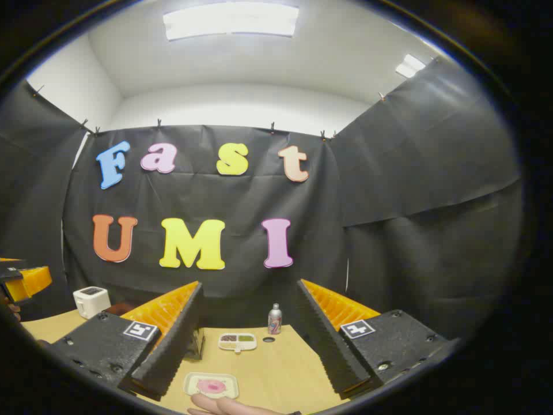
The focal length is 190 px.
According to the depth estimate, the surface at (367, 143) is 90.3 centimeters from the camera.
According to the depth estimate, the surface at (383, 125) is 77.5 centimeters from the camera.
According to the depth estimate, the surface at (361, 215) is 93.1 centimeters from the camera.
